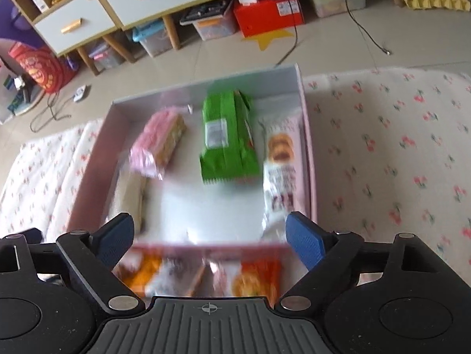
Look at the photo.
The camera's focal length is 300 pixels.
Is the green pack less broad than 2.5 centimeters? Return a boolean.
false
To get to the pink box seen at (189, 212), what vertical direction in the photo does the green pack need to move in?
down
